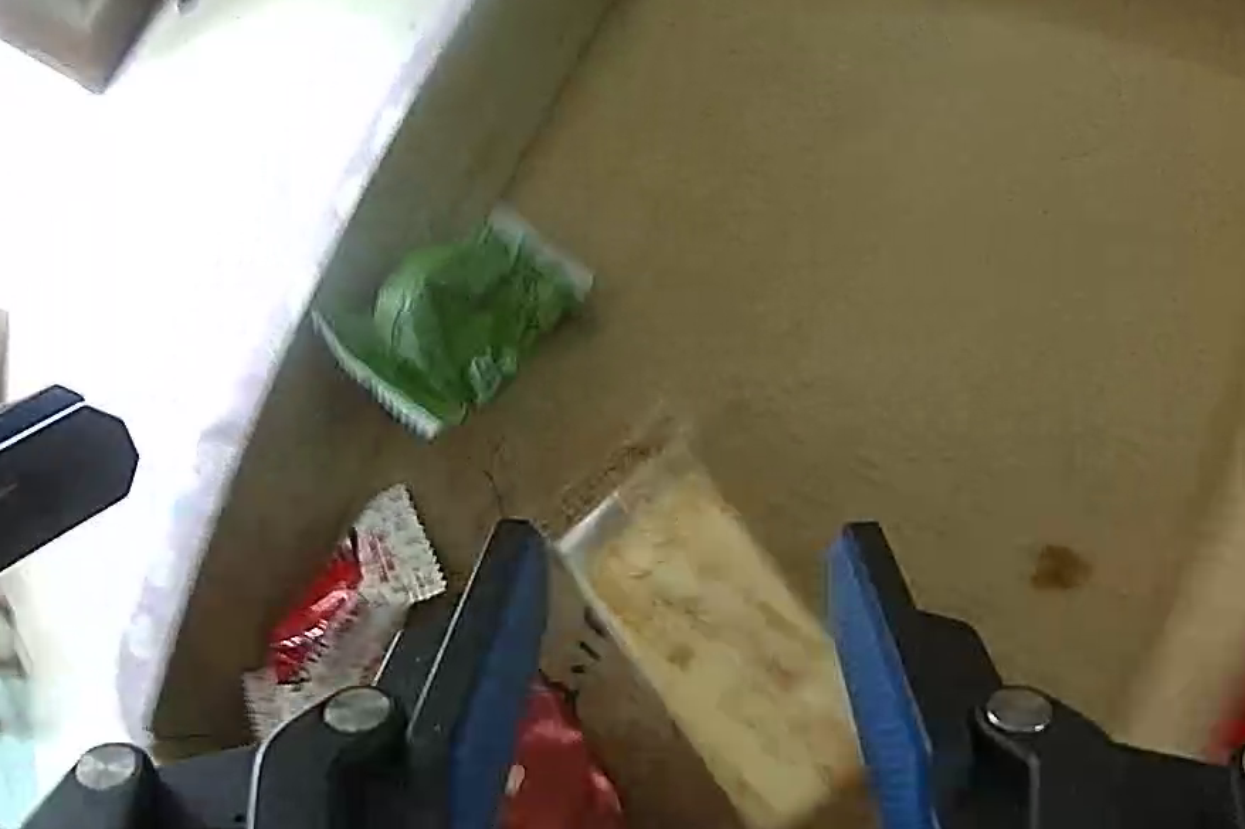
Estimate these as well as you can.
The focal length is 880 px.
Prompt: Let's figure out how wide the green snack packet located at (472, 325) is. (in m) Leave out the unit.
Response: 0.041

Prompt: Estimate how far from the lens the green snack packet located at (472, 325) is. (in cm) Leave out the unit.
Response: 21.2

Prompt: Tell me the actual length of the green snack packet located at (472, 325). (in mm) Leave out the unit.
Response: 62

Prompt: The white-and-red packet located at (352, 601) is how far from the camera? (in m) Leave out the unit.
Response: 0.199

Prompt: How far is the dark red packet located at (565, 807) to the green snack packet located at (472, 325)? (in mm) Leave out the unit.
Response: 116

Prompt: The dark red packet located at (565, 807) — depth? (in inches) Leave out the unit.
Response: 6.3

